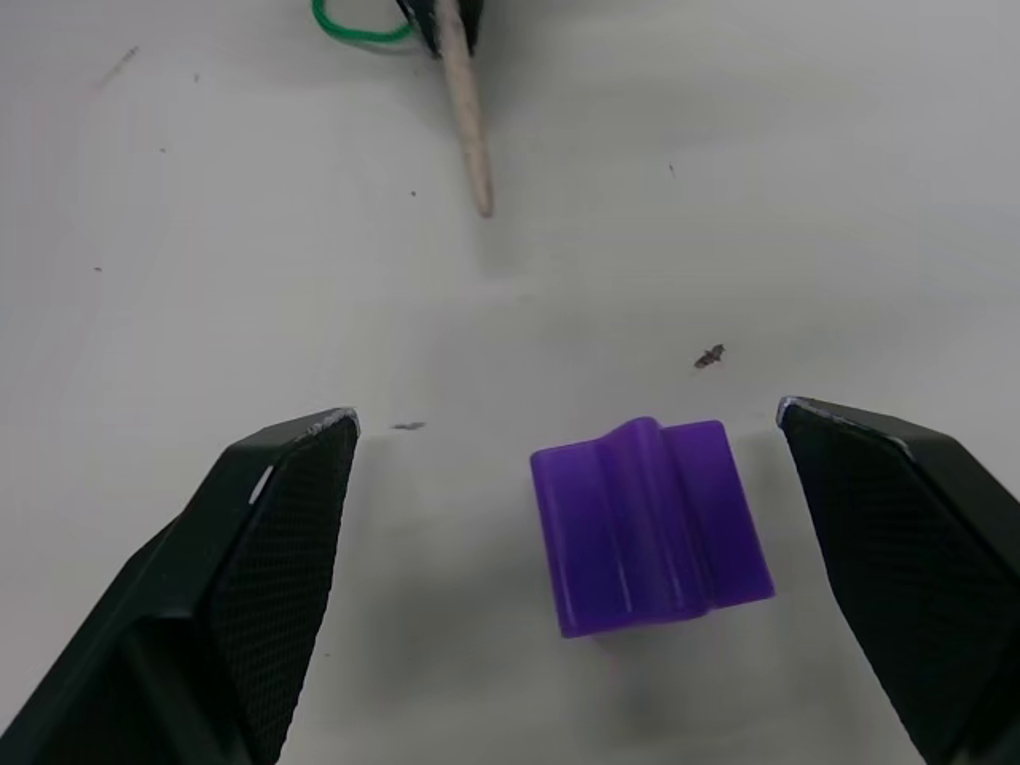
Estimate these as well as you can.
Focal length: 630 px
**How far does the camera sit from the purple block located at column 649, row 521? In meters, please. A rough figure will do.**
0.09 m

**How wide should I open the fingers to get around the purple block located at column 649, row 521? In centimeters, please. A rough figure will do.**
3 cm

